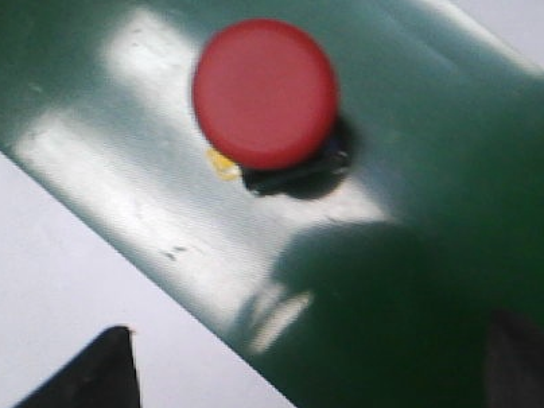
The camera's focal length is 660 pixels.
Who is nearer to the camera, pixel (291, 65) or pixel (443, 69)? pixel (291, 65)
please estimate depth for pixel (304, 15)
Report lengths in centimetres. 24.2
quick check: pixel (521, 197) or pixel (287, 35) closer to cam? pixel (287, 35)
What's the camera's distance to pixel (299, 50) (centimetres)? 17.2
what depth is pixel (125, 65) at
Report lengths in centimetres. 25.1
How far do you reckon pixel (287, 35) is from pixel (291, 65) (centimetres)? 0.8
